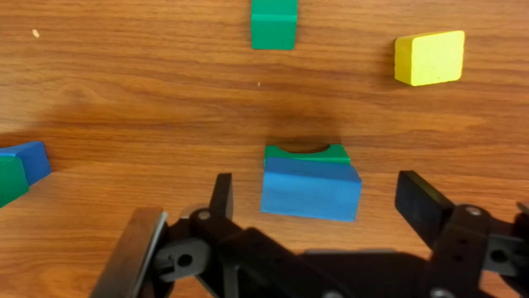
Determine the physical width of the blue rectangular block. 3.8 cm
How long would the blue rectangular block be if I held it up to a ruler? 6.0 cm
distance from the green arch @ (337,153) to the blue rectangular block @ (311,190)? 4.7 cm
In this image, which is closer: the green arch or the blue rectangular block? The blue rectangular block
